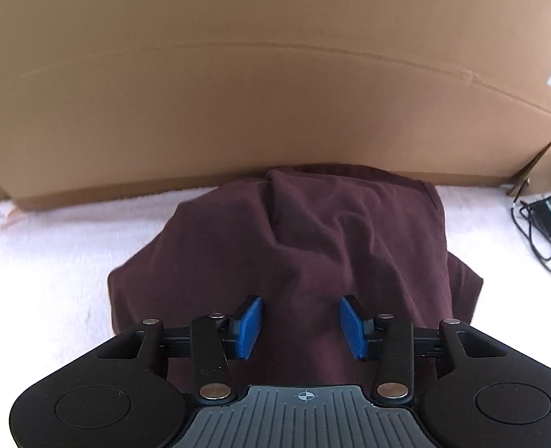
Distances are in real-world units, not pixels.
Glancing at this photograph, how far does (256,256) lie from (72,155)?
0.684 ft

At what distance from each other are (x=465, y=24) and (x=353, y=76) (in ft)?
0.33

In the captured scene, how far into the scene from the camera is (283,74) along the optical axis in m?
0.19

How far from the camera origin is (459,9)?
14.1 cm

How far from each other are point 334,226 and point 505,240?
0.29m

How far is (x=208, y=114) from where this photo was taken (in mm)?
219

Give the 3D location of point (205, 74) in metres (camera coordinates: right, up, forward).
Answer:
(-0.050, 0.103, 0.186)

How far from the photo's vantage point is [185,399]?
5.8 centimetres

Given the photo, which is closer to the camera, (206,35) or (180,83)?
(206,35)

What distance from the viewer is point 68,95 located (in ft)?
0.57

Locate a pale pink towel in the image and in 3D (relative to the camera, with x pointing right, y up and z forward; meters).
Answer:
[49, 260], at (-0.228, -0.034, 0.236)

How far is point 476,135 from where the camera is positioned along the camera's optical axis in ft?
0.85

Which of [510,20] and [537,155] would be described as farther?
[537,155]

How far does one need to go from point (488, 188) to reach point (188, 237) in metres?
0.41

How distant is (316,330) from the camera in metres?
0.13

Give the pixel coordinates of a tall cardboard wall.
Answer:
(251, 97)

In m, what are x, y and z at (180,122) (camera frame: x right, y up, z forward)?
(-0.076, 0.080, 0.220)

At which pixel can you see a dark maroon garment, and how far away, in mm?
(332, 239), 158 mm

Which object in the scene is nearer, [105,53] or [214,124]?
[105,53]

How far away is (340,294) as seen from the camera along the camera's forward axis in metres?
0.14
